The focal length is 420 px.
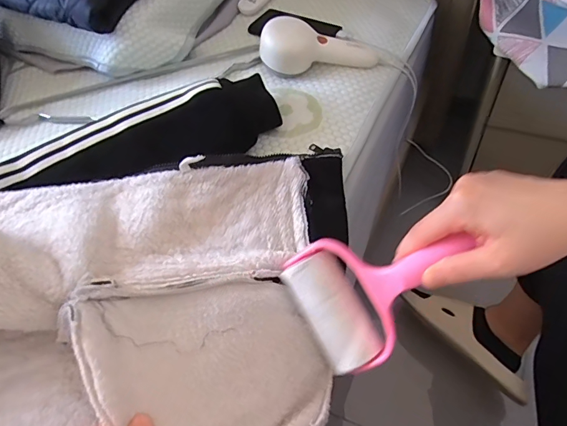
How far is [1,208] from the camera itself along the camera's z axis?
0.438 m

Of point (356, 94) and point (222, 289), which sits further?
point (356, 94)

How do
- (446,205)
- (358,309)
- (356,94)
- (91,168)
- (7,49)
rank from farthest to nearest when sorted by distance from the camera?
(7,49)
(356,94)
(91,168)
(358,309)
(446,205)

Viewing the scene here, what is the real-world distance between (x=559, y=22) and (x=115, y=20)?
64.6 cm

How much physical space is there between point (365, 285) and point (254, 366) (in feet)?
0.378

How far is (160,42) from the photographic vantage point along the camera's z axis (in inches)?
24.43

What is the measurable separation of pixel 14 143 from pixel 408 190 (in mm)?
693

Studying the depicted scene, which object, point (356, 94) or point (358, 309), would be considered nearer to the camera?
point (358, 309)

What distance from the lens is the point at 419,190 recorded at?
0.860m

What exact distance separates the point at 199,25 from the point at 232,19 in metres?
0.065

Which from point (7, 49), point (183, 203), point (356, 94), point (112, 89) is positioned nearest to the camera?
point (183, 203)

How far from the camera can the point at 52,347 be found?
0.376 meters

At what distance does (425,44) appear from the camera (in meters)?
0.690

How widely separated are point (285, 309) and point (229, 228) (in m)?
0.111

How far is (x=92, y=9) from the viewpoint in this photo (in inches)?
22.56

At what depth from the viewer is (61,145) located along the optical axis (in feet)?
1.705

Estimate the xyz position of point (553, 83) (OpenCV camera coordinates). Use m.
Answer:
(0.394, -0.189, 0.589)

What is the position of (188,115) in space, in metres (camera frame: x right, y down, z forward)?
(-0.120, -0.122, 0.527)

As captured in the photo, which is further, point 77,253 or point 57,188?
point 57,188

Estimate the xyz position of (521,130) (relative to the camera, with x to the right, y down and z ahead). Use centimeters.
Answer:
(43.0, -14.9, 73.4)

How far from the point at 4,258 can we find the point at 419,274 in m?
0.337

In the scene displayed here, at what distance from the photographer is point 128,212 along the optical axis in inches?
16.90

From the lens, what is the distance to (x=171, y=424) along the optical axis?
324 millimetres
